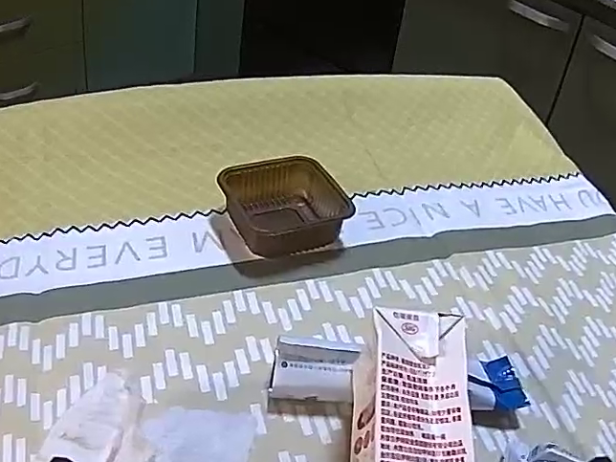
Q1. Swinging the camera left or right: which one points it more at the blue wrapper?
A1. Right

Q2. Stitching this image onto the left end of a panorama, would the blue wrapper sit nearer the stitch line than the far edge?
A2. Yes

